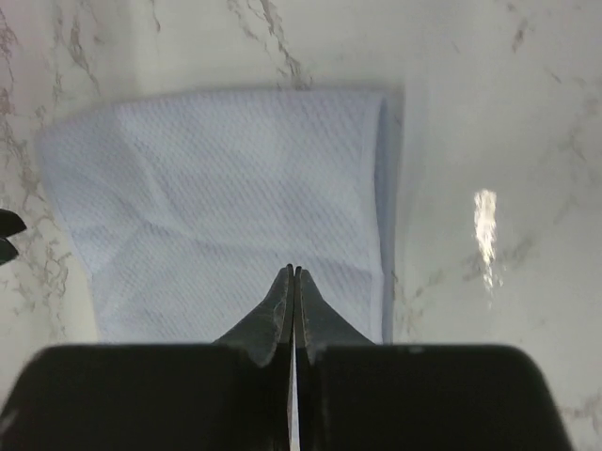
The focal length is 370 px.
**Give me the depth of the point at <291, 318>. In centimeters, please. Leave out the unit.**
9.5

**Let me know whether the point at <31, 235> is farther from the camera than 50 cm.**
no

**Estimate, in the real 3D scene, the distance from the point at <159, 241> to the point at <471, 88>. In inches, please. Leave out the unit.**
8.7

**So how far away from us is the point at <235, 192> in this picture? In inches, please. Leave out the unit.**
9.3

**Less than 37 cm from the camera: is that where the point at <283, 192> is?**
yes

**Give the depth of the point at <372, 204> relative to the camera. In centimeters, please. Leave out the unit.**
20.2

